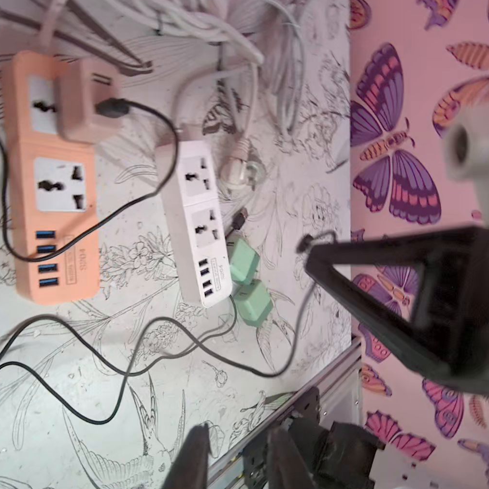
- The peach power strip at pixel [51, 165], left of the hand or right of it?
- Left.
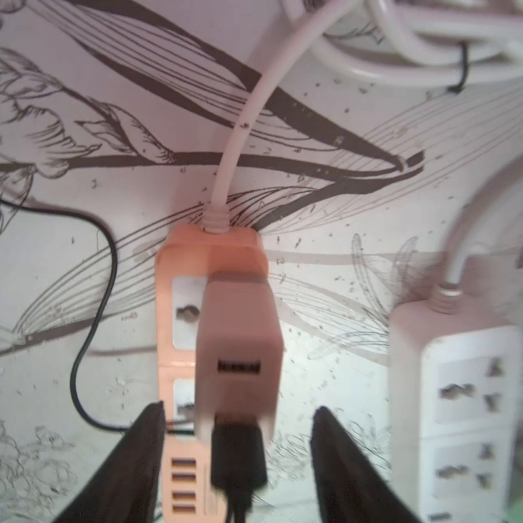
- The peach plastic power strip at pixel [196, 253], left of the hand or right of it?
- Left.
